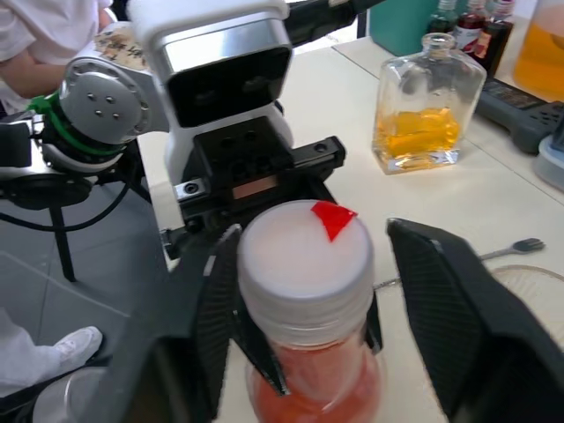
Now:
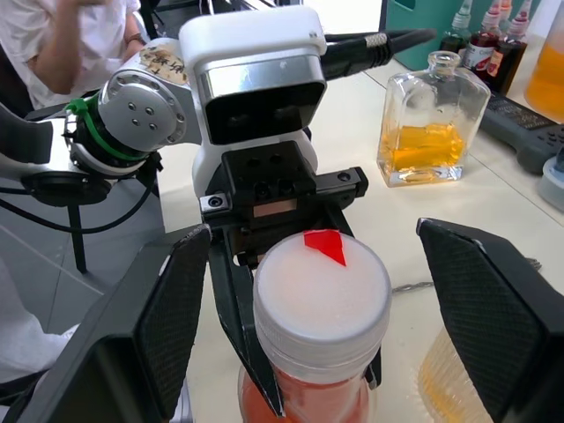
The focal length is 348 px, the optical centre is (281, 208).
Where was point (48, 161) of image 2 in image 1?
[29, 164]
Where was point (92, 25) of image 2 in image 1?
[63, 23]
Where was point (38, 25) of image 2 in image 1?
[5, 27]
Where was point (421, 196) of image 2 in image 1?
[419, 182]
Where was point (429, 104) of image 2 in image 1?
[424, 88]
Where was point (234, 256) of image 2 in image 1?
moved
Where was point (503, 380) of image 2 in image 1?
on the gripper
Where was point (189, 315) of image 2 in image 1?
on the gripper
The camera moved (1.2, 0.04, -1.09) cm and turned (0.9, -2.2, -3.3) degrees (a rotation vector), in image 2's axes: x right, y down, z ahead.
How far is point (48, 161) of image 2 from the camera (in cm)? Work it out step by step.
In image 1: (29, 164)
Lens distortion: small
With the camera's turn undone = (29, 164) rotated by (-0.9, 2.2, 3.3) degrees = (52, 157)
Shift in x = 52 − 48 = 4 px, too small to triangulate
Estimated depth ≈ 26.3 cm
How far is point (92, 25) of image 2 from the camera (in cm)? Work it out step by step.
In image 1: (63, 23)
Lens distortion: small
With the camera's turn undone = (63, 23) rotated by (-0.9, 2.2, 3.3) degrees = (93, 22)
Shift in y = 22 − 25 = -3 px, too small to triangulate
Estimated depth ≈ 98.3 cm
